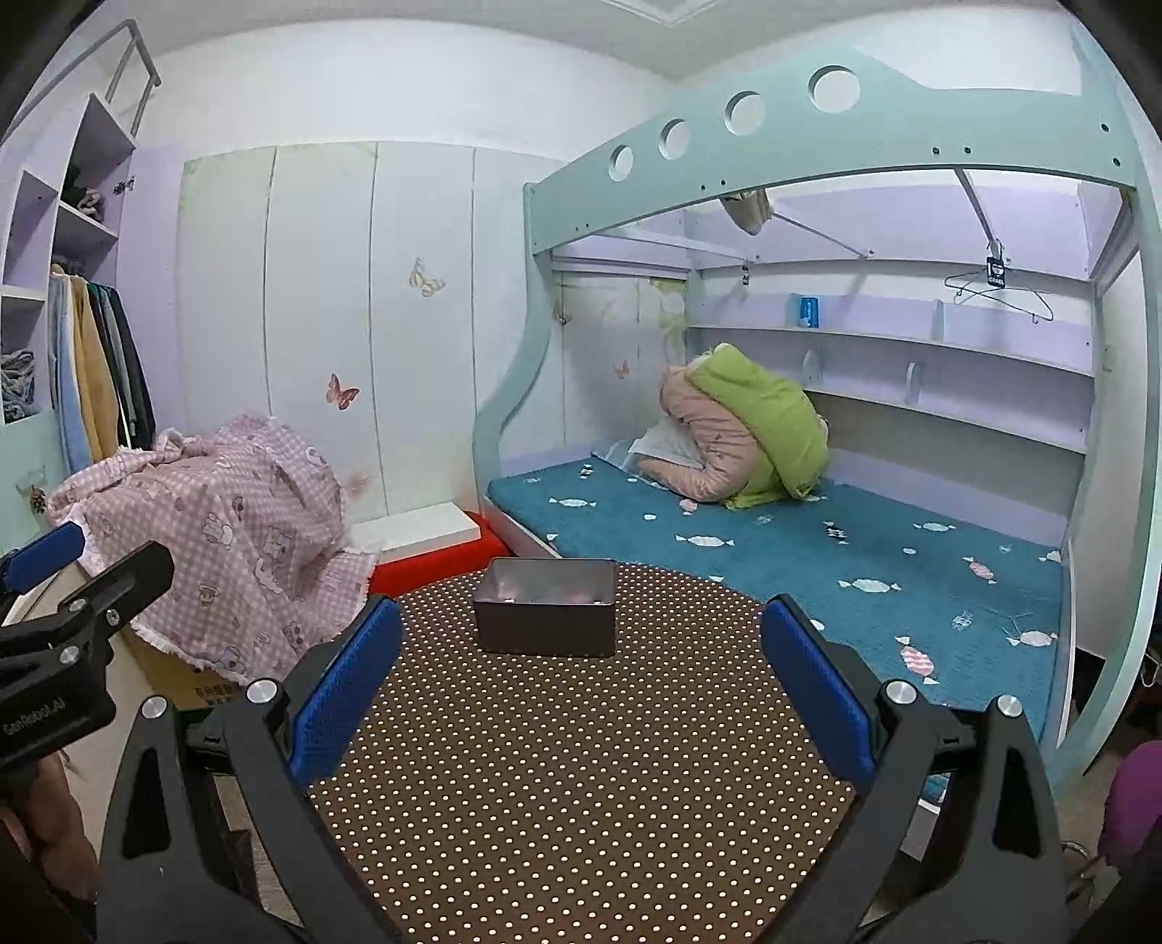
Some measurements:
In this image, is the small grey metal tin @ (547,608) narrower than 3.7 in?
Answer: No.
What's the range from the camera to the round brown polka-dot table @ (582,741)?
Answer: ~32.9 cm.
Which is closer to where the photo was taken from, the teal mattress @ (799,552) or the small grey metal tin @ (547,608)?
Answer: The small grey metal tin.
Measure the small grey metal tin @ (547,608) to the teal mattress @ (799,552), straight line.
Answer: ~99.1 cm.
